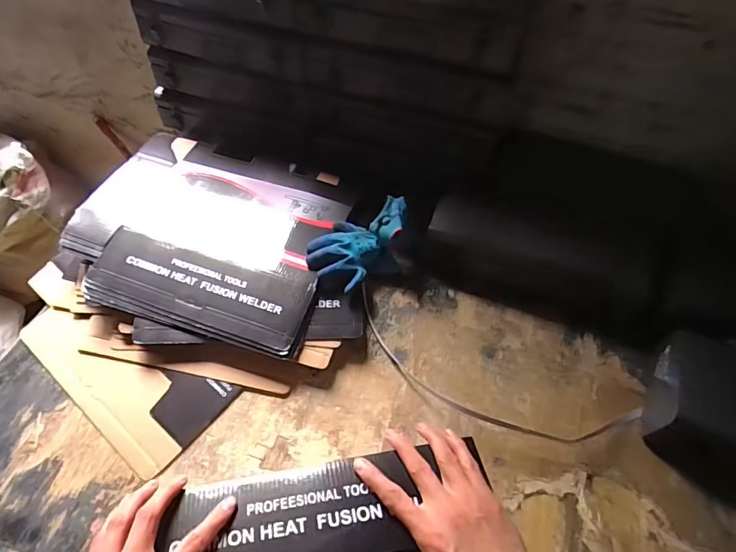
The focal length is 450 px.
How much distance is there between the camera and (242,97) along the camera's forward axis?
838mm

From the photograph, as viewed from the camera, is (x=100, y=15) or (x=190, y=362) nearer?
(x=190, y=362)

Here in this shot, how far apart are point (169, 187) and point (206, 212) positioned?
90 mm

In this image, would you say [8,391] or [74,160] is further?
[74,160]

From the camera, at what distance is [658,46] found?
2.405ft

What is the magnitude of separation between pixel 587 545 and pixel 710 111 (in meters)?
0.69

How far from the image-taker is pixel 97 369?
0.66 metres

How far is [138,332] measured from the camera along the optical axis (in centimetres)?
65.1

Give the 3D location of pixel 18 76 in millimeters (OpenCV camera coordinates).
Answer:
(-1004, -572, 1234)

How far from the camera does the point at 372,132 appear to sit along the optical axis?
78.4cm

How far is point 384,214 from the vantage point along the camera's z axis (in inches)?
28.68

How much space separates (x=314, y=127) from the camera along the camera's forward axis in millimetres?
808

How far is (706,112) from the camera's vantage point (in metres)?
0.78

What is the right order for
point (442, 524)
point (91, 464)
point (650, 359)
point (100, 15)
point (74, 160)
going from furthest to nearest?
1. point (74, 160)
2. point (100, 15)
3. point (650, 359)
4. point (91, 464)
5. point (442, 524)

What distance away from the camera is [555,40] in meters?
0.75

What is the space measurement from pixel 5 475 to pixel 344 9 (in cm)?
81.0

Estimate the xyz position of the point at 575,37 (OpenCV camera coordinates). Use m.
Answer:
(0.322, -0.373, 0.734)

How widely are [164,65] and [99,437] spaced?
0.67 m

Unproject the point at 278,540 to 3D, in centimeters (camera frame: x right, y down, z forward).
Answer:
(-8.0, 23.3, 39.6)

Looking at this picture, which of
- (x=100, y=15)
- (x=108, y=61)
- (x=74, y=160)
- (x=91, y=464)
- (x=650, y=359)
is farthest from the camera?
(x=74, y=160)

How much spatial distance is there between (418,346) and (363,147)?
0.35m

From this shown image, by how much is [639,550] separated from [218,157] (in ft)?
2.85

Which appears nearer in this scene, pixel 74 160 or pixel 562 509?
pixel 562 509
